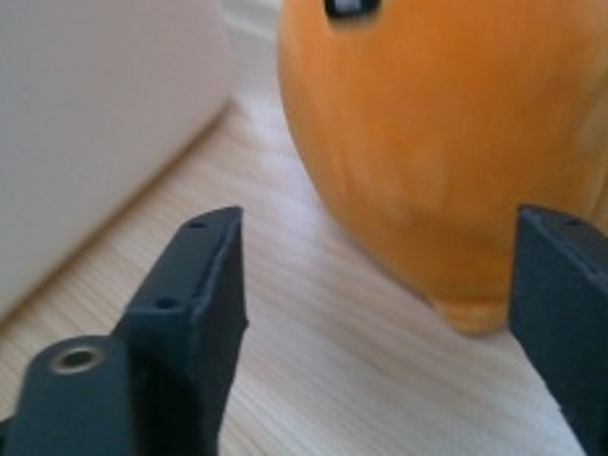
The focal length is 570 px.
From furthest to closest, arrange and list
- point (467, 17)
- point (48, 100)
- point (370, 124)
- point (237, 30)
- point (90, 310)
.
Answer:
point (237, 30)
point (90, 310)
point (48, 100)
point (370, 124)
point (467, 17)

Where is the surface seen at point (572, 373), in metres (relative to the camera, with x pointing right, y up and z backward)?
(0.038, -0.021, -0.080)

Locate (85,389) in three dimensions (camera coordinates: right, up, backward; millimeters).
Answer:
(-23, -17, -63)

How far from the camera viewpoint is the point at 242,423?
179 mm

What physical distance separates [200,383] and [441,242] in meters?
0.10

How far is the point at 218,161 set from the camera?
247 millimetres

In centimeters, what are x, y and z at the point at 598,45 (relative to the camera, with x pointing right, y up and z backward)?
(6.3, 3.9, -11.7)

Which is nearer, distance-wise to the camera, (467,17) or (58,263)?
(467,17)

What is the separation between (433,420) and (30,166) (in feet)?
0.49

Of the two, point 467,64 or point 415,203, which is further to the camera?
point 415,203

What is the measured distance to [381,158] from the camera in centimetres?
14.5

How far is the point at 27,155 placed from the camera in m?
0.18

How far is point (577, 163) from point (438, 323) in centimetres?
8.0

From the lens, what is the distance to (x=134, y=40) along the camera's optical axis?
0.19m

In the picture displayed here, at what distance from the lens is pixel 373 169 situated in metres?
0.15

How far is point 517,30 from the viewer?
0.386 ft

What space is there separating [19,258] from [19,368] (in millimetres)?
38

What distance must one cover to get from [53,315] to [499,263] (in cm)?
15.6

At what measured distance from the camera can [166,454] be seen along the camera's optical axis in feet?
0.24

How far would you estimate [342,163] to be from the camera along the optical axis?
15.5 cm

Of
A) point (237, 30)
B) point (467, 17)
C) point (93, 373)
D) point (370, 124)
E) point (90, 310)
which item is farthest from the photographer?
point (237, 30)

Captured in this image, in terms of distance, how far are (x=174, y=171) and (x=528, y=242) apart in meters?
0.18

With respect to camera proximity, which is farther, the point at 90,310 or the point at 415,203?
the point at 90,310
